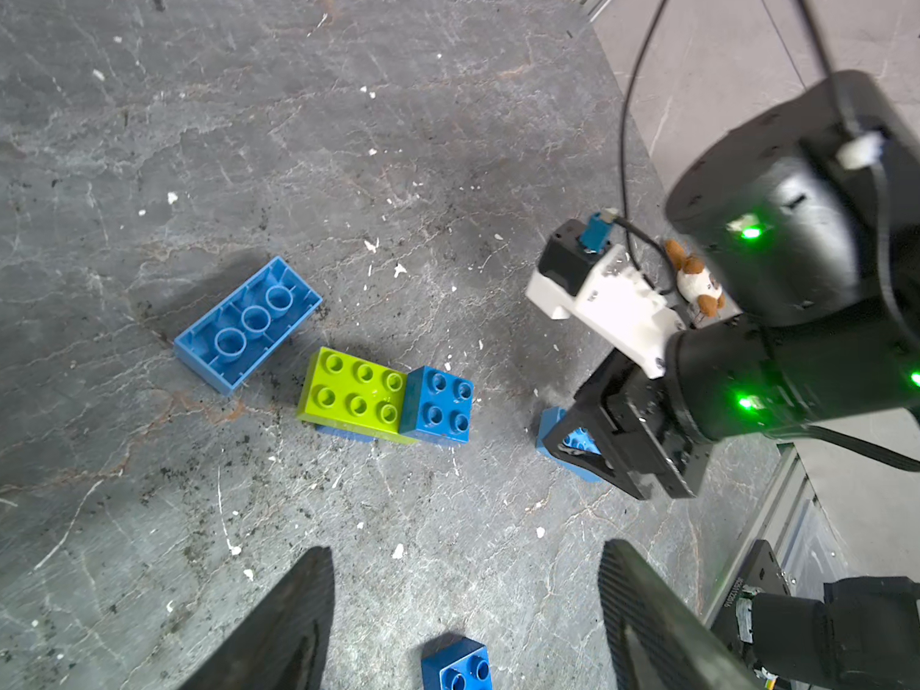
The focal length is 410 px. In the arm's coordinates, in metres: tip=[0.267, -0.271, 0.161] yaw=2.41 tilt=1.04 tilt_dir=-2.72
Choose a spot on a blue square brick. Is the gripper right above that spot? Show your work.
Blue square brick: at (440, 401)
Where the gripper would land: (300, 557)
Error right in the image ≈ 0.043 m
Error up in the image ≈ 0.068 m
Image right, in the arm's axes = (cos(yaw), sin(yaw)) = (cos(2.41), sin(2.41)) = (-0.744, 0.668)
Image up, in the arm's axes = (-sin(yaw), cos(yaw)) = (-0.668, -0.744)
Move = error right * image right + error up * image up = 0.043 * (-0.744, 0.668) + 0.068 * (-0.668, -0.744) = (-0.077, -0.022) m
New position = tip + move = (0.267, -0.271) + (-0.077, -0.022) = (0.190, -0.293) m
Distance to move = sqrt((-0.077)^2 + (-0.022)^2) = 0.080 m
Lined up (within 0.02 m)? 0.080 >= 0.02, so no
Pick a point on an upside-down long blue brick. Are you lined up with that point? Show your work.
Upside-down long blue brick: at (246, 321)
Where the gripper would land: (300, 557)
Error right in the image ≈ -0.049 m
Error up in the image ≈ 0.100 m
Image right, in the arm's axes = (cos(yaw), sin(yaw)) = (cos(2.41), sin(2.41)) = (-0.744, 0.668)
Image up, in the arm's axes = (-sin(yaw), cos(yaw)) = (-0.668, -0.744)
Move = error right * image right + error up * image up = -0.049 * (-0.744, 0.668) + 0.100 * (-0.668, -0.744) = (-0.030, -0.107) m
New position = tip + move = (0.267, -0.271) + (-0.030, -0.107) = (0.237, -0.378) m
Distance to move = sqrt((-0.030)^2 + (-0.107)^2) = 0.111 m
Lined up (within 0.02 m)? 0.111 >= 0.02, so no
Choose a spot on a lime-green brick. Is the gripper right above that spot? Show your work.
Lime-green brick: at (355, 392)
Where the gripper would land: (300, 557)
Error right in the image ≈ 0.004 m
Error up in the image ≈ 0.070 m
Image right, in the arm's axes = (cos(yaw), sin(yaw)) = (cos(2.41), sin(2.41)) = (-0.744, 0.668)
Image up, in the arm's axes = (-sin(yaw), cos(yaw)) = (-0.668, -0.744)
Move = error right * image right + error up * image up = 0.004 * (-0.744, 0.668) + 0.070 * (-0.668, -0.744) = (-0.050, -0.049) m
New position = tip + move = (0.267, -0.271) + (-0.050, -0.049) = (0.217, -0.320) m
Distance to move = sqrt((-0.050)^2 + (-0.049)^2) = 0.070 m
Lined up (within 0.02 m)? 0.070 >= 0.02, so no
